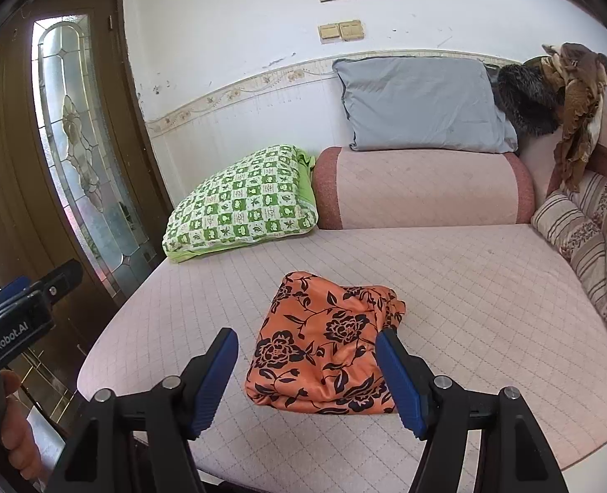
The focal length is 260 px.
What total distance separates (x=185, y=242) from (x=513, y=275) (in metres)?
0.921

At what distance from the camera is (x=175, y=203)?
4.263 ft

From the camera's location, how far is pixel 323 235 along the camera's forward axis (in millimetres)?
781

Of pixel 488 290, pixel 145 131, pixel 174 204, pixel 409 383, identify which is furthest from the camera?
pixel 174 204

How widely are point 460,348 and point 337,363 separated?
228 millimetres

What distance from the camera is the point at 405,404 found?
0.072 metres

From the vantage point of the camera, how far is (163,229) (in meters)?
1.229

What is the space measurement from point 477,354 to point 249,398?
1.274ft

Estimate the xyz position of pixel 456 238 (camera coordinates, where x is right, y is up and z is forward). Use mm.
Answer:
(434, 29, 629)

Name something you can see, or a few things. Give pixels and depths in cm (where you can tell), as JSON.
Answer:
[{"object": "pink quilted sofa seat", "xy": [486, 286], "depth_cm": 45.0}, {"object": "pink bolster", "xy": [424, 187], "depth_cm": 71.3}, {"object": "grey pillow", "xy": [420, 104], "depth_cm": 71.4}, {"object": "green checked pillow", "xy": [242, 207], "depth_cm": 73.9}, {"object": "striped cushion", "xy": [569, 228]}]

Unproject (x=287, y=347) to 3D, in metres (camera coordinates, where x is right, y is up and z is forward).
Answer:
(-0.024, -0.148, 0.350)

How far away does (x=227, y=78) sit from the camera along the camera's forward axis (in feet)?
3.081

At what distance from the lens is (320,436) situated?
0.909 ft

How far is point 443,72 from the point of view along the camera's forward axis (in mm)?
649

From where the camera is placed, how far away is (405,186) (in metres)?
0.732

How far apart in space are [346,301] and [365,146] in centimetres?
62.4

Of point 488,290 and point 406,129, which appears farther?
point 406,129

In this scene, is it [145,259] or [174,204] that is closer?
[145,259]
